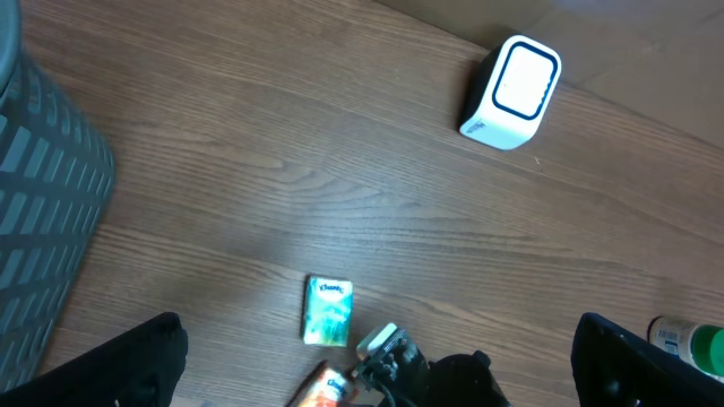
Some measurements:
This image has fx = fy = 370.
How far from the camera would you say the spot at 697,169 is?
634 mm.

Say whether the spot at 437,188 sits closer to the lens than the spot at 51,114 does.
No.

Which is at less depth: the spot at 539,328 or the spot at 41,327?
The spot at 41,327.

Could you estimate how far the spot at 218,279 is from the camera?
417 mm.

Measure how far the spot at 218,279 and the spot at 697,169 are from each other.
791 mm.

Can you tell how far the spot at 284,228 is from the camera?
442 mm.

